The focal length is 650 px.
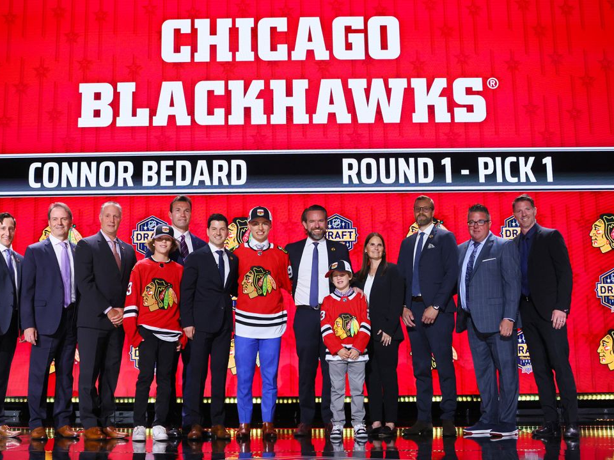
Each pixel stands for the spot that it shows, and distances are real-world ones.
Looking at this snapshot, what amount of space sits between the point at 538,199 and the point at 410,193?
3.73 ft

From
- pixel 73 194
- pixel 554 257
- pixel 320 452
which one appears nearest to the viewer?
pixel 320 452

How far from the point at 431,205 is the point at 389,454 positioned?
171 cm

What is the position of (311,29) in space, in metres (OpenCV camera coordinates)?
(0.04, -1.88, 6.09)

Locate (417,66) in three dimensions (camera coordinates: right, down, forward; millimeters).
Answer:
(1018, -1519, 6089)

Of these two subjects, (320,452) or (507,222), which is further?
(507,222)

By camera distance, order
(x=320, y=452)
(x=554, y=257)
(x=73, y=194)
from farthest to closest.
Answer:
1. (x=73, y=194)
2. (x=554, y=257)
3. (x=320, y=452)

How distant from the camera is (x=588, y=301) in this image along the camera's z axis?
5833 millimetres

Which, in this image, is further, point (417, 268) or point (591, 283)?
point (591, 283)

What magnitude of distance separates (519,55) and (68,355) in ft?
15.4

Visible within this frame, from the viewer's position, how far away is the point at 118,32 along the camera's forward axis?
6020mm

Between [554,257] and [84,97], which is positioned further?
[84,97]

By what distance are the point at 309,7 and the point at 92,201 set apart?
2720mm

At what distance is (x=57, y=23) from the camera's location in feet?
19.7

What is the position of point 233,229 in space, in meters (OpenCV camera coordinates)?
(-0.65, 0.00, 5.73)

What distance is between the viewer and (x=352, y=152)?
19.1 feet

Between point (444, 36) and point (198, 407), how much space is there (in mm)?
4041

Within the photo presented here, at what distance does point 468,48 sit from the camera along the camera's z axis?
611 centimetres

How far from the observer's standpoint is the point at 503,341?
4.35m

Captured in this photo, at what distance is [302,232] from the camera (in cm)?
575

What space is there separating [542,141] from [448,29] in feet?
4.41

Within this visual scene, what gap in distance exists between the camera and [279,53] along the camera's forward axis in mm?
6042

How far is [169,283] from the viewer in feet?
13.7
